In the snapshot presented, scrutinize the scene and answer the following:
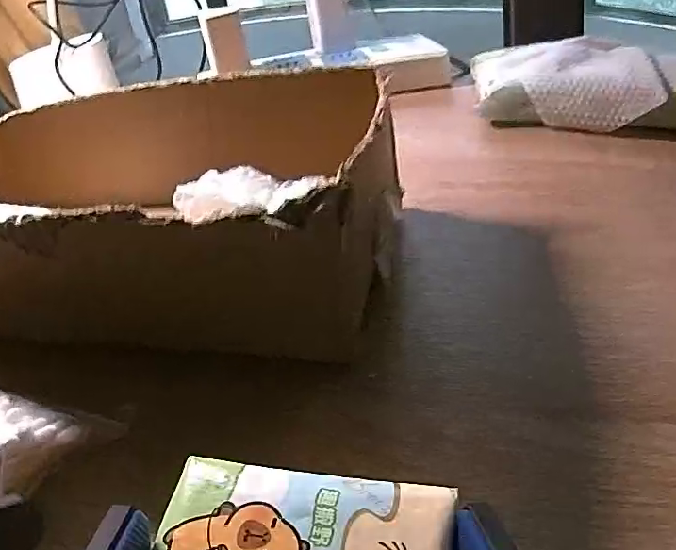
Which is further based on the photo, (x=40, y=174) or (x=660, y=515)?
(x=40, y=174)

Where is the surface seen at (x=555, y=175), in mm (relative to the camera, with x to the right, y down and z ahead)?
(116, -55, 293)

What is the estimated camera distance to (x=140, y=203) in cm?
31.1

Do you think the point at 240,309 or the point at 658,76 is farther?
the point at 658,76

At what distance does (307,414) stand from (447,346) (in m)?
0.055

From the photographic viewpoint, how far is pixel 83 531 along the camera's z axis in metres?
0.153

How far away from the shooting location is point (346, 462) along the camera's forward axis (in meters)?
0.166

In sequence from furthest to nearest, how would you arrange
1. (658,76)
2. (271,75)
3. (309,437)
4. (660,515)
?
(658,76)
(271,75)
(309,437)
(660,515)

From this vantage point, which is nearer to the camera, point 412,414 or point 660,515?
point 660,515

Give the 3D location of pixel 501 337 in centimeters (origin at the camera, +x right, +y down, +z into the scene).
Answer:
(5.8, 2.1, 20.1)

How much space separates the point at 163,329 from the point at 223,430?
4.4cm

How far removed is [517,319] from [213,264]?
0.111m

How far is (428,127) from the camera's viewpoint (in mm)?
358

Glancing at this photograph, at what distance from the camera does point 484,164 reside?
12.17 inches

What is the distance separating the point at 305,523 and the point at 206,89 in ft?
0.731

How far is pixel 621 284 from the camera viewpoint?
21.6 centimetres

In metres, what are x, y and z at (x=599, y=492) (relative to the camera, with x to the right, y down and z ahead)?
(0.076, 0.059, 0.146)

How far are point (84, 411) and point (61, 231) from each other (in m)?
0.069

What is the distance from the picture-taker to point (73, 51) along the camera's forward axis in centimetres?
43.3

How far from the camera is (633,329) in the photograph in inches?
7.68

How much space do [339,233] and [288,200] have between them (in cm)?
1.9

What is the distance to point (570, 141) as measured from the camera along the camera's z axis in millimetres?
326

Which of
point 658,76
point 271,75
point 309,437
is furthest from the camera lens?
point 658,76
